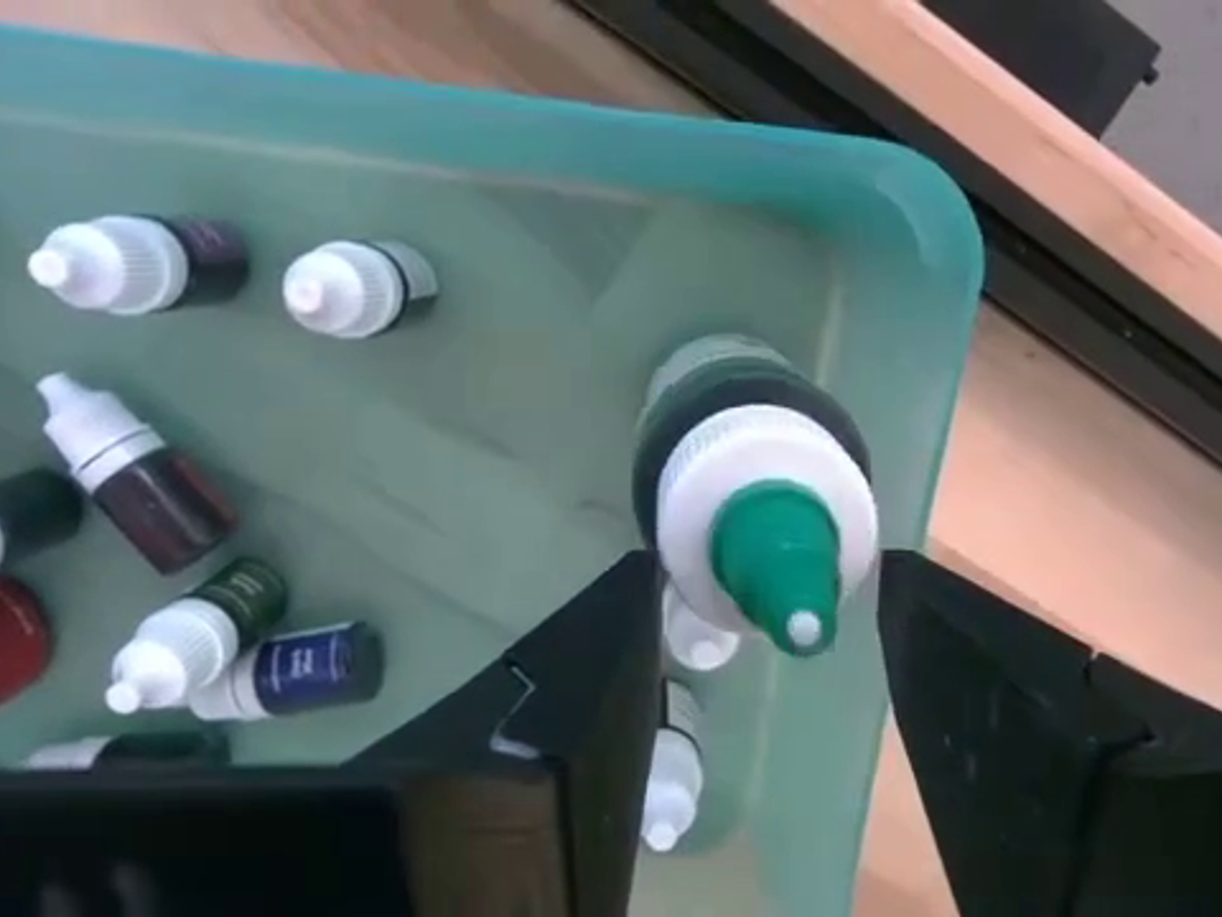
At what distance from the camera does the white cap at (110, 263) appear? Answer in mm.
143 mm.
